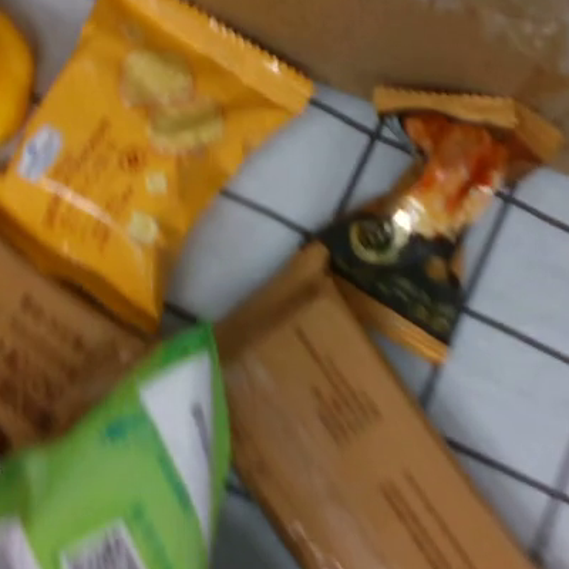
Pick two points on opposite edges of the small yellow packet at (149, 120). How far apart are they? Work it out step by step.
True size ≈ 9.0 cm
Endpoints: (53, 275), (213, 19)
Apparent size = √((213 − 53)² + (275 − 19)²) = 302 px
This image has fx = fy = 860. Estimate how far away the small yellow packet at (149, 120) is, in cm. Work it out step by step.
Depth = focal length × true size / apparent size = 860 × 9.0 / 302 = 25.6 cm
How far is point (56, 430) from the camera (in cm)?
24.2
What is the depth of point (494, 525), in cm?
24.8
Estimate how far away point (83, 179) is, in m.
0.25
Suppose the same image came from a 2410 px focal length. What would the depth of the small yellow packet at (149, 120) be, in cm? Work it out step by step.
Depth = focal length × true size / apparent size = 2410 × 9.0 / 302 = 71.8 cm
